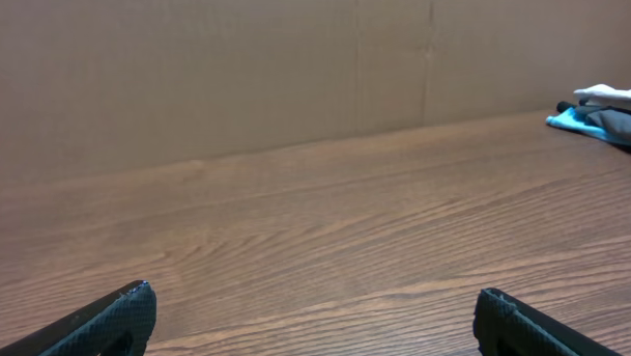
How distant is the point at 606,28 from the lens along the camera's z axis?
69.3 cm

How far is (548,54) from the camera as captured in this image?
68.5cm

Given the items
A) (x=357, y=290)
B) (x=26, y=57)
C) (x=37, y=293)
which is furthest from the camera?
(x=26, y=57)

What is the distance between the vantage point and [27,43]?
468mm

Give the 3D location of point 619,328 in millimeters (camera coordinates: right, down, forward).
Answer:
(245, 121, 267)

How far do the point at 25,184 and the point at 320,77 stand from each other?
1.724 ft

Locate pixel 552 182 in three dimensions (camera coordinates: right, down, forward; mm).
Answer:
(331, 6, 464)

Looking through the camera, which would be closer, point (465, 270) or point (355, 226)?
point (465, 270)

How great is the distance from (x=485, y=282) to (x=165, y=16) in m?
0.537

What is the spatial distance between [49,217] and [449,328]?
52.5cm

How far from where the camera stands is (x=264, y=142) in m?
0.621

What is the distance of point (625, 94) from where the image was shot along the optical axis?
21.50 inches

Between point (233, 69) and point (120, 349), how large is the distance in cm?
52.3

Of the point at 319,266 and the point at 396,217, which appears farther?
the point at 396,217

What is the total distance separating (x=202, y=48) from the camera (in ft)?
1.720

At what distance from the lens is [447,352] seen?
0.258m

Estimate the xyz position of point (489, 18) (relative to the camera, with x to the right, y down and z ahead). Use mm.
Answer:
(323, -296, 620)

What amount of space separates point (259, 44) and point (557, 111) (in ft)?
2.067

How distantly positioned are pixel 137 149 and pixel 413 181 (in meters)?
0.457

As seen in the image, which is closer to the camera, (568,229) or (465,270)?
(465,270)

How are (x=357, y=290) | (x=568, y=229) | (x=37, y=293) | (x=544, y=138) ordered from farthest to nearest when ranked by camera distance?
(x=544, y=138) > (x=568, y=229) > (x=37, y=293) > (x=357, y=290)

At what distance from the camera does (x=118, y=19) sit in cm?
48.0

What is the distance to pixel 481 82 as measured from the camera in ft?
2.219
